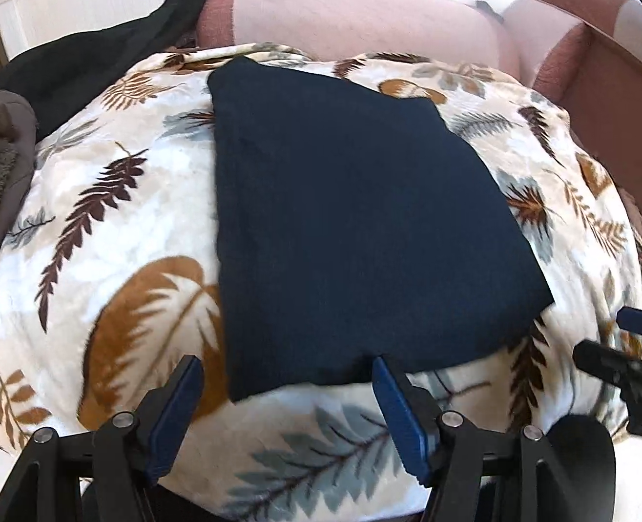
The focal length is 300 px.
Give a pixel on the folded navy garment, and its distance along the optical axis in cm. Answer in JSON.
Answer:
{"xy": [350, 233], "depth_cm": 15.9}

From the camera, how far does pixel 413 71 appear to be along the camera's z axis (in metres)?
0.506

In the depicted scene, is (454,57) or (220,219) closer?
(220,219)

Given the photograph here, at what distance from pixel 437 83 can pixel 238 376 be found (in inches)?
24.15

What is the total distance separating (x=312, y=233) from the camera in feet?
0.528

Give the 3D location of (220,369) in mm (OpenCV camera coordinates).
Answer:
(-58, 63, 160)

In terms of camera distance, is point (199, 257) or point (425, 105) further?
point (425, 105)

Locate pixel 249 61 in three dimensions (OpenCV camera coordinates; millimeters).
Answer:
(-77, -240, 294)

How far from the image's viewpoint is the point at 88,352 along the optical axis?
0.149 metres

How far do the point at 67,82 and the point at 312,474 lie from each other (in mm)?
743

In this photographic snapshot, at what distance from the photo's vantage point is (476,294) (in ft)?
0.475

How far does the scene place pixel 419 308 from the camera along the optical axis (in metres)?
0.138

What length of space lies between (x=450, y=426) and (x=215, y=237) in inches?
7.69

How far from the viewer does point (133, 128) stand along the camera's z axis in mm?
309

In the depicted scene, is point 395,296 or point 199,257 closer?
point 395,296

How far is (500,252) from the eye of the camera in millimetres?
160

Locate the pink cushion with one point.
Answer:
[350, 15]

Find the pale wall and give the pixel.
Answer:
(72, 5)

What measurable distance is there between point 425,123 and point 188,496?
33.0cm

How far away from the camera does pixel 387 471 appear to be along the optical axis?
145 mm
